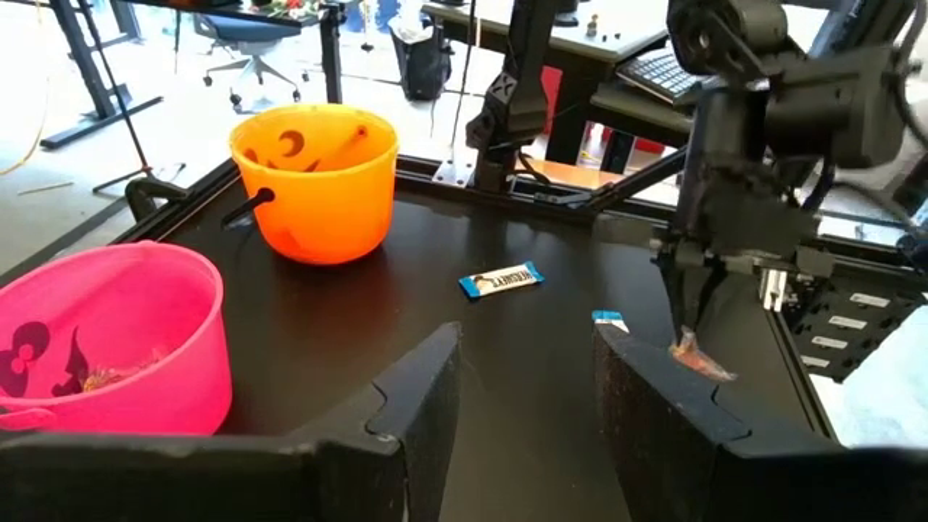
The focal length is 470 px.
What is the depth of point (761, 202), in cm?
32.1
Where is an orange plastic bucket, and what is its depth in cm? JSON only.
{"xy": [313, 151], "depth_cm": 58.2}
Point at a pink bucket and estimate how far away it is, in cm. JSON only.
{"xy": [110, 313], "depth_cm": 37.5}
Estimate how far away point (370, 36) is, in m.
3.476
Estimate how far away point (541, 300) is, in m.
0.528
